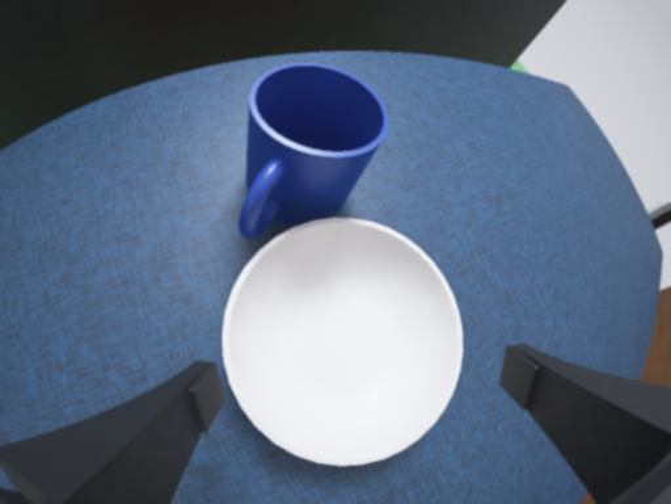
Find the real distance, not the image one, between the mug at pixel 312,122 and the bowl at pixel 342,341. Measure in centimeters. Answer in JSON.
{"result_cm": 16.4}
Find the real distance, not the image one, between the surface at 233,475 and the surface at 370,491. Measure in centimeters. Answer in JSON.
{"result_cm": 9.3}
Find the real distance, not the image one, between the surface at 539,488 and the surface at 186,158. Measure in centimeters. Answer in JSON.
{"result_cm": 46.0}
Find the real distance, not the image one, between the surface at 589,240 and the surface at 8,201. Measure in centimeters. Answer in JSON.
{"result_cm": 71.4}
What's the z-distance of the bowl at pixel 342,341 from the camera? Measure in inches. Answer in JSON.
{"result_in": 7.3}
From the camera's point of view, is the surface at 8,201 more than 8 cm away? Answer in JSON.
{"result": true}
